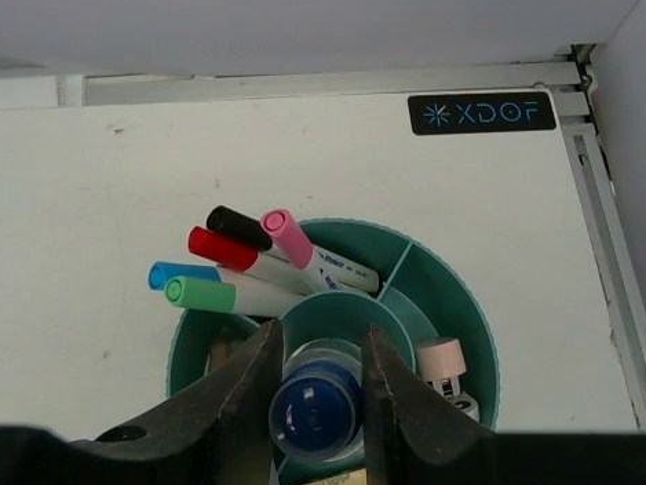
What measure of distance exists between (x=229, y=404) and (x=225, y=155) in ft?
1.027

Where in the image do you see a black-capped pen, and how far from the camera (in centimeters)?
(236, 225), 23.2 centimeters

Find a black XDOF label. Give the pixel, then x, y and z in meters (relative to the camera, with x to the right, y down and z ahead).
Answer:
(481,110), at (0.119, -0.098, 0.406)

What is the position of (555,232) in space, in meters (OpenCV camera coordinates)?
(0.163, -0.007, 0.372)

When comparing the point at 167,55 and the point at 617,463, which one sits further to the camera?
the point at 167,55

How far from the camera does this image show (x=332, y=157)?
1.268 ft

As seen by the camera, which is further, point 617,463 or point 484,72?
point 484,72

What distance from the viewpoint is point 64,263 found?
35.1cm

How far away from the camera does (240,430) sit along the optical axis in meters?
0.086

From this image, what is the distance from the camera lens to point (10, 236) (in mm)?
356

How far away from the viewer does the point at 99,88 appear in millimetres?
415

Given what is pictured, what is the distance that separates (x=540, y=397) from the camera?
12.96 inches

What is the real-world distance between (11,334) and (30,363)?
0.023 metres

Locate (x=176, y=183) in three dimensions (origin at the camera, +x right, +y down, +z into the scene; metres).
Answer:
(-0.099, -0.039, 0.374)

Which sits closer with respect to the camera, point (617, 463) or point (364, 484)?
point (617, 463)

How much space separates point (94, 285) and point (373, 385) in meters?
0.291

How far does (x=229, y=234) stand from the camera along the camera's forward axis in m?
0.232

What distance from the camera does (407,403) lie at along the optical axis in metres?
0.089

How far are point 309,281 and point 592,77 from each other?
0.344 metres

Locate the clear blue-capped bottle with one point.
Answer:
(314,409)
